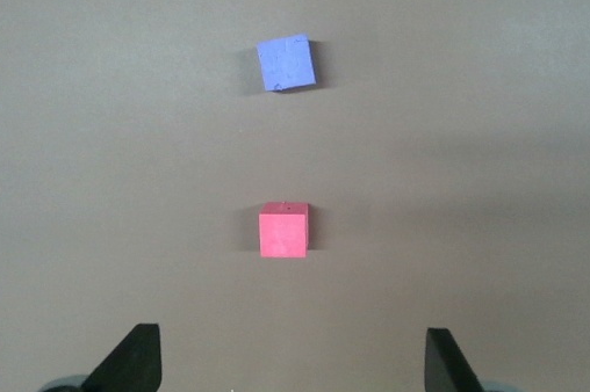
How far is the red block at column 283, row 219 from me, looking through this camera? Depth: 58.4 centimeters.
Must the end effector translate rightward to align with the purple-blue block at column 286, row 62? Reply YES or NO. NO
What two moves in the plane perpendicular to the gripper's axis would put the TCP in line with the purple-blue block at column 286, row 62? The gripper should go 3.3 centimeters to the left and 17.5 centimeters up.
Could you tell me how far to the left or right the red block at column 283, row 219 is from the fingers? From here, 4.0 centimeters to the left.
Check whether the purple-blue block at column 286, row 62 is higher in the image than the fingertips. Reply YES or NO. YES.
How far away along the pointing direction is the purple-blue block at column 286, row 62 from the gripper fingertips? Still 39.5 centimeters.
